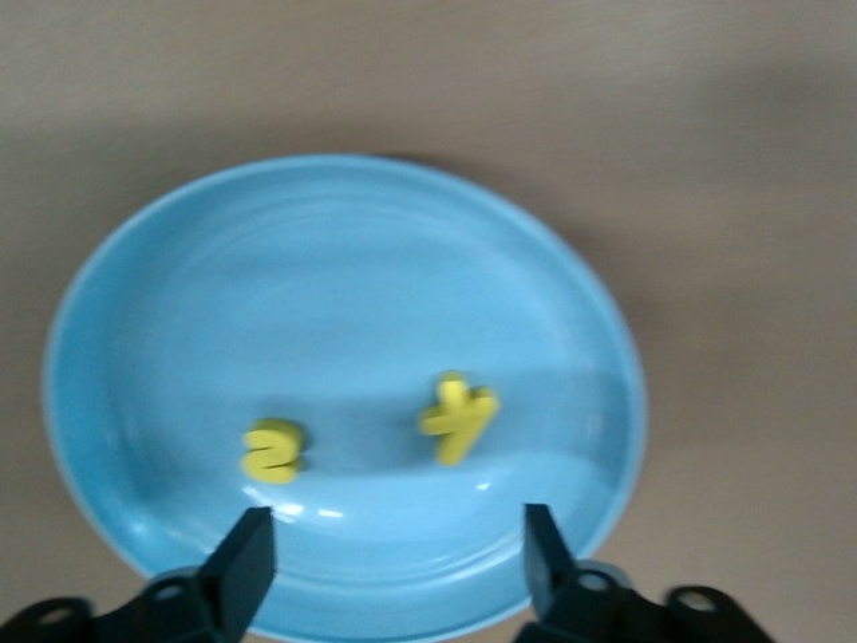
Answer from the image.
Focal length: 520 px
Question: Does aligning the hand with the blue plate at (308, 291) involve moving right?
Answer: Nope.

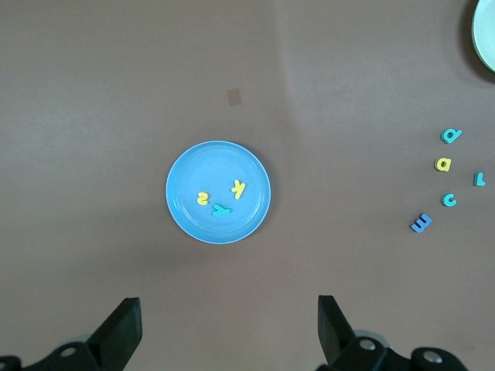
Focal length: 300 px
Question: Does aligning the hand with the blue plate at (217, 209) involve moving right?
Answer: Nope.

